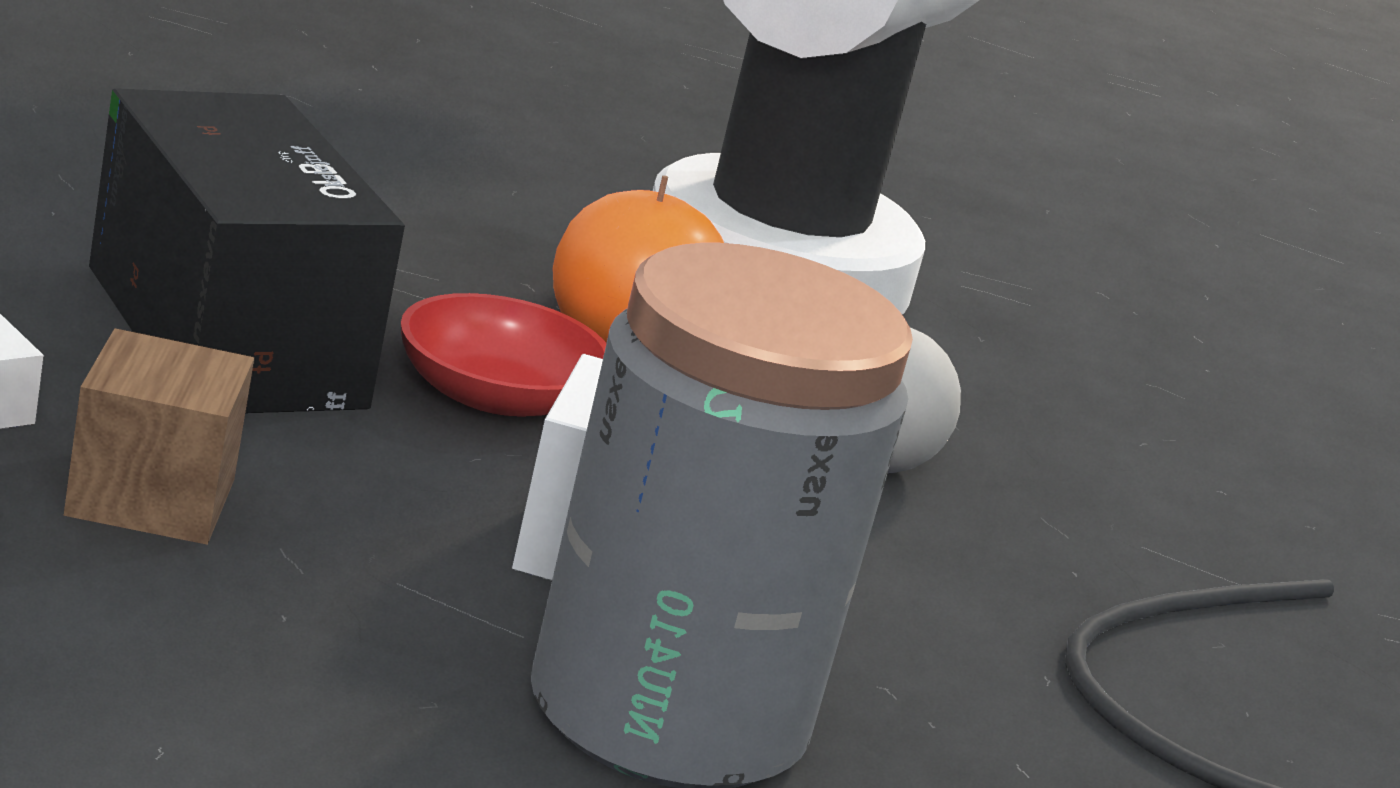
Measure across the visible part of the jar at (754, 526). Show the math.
Actual size ≈ 8.4 cm
Endpoints: (575, 482), (863, 554)
Size in pixels = √((863 - 575)² + (554 - 482)²) = 297 px
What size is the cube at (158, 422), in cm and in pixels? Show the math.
Actual size ≈ 6.3 cm
Endpoints: (137, 530), (175, 341)
Size in pixels = √((175 - 137)² + (530 - 341)²) = 193 px
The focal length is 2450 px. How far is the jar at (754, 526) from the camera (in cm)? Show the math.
Distance from the camera = focal length × actual size / size in pixels = 2450 × 8.4 / 297 = 69.3 cm
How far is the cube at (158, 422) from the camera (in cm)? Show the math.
Distance from the camera = focal length × actual size / size in pixels = 2450 × 6.3 / 193 = 80.0 cm
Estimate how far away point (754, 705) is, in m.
0.695
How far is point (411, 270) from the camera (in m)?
1.005
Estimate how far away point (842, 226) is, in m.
1.049
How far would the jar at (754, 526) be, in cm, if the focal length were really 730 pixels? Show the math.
Distance from the camera = focal length × actual size / size in pixels = 730 × 8.4 / 297 = 20.6 cm
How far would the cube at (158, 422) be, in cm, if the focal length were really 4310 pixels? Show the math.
Distance from the camera = focal length × actual size / size in pixels = 4310 × 6.3 / 193 = 140.7 cm
